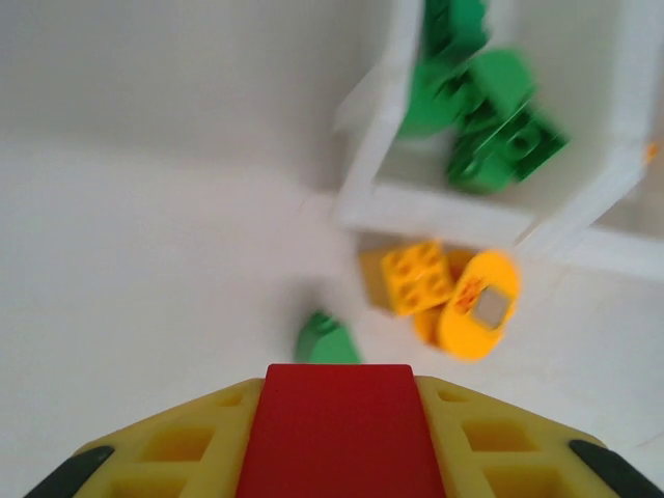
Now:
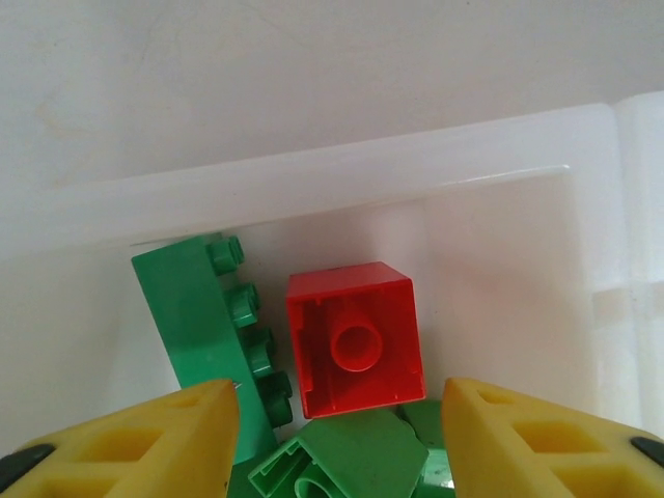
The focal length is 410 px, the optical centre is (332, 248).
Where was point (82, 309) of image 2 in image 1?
out of view
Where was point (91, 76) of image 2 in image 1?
out of view
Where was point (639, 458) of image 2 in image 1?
on the gripper
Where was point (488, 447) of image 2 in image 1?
on the gripper
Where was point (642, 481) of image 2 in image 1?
on the gripper
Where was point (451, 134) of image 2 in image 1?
out of view
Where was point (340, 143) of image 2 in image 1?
out of view
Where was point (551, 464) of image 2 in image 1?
on the gripper
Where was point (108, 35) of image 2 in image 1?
out of view
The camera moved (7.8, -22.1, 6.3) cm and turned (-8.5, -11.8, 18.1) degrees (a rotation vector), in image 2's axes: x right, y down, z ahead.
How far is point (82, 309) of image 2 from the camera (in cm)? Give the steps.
Same point in image 1: out of view, so can't triangulate
Depth: about 13.6 cm
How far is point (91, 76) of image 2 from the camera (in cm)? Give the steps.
Same point in image 1: out of view, so can't triangulate
Depth: about 12.9 cm
